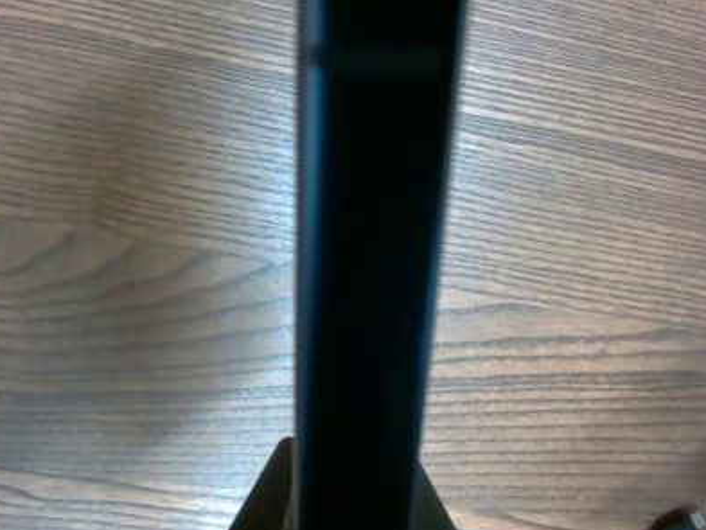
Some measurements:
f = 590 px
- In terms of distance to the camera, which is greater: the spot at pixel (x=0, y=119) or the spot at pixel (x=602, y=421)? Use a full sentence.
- Between the spot at pixel (x=0, y=119) and the spot at pixel (x=602, y=421), the more distant from the lens is the spot at pixel (x=602, y=421).
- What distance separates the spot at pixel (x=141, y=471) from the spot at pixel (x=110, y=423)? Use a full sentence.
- The vector from the spot at pixel (x=141, y=471) to the spot at pixel (x=110, y=423) has a length of 3.0 cm.
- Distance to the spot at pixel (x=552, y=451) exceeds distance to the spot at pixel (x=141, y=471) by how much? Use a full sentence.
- From the viewpoint, the spot at pixel (x=552, y=451) is farther than the spot at pixel (x=141, y=471) by approximately 4.7 cm.
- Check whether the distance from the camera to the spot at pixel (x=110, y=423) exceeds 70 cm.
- No
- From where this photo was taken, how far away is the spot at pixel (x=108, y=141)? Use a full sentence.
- The range from the camera to the spot at pixel (x=108, y=141) is 26.2 cm.
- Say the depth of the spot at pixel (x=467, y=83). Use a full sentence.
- The distance between the lens and the spot at pixel (x=467, y=83) is 29.3 cm.
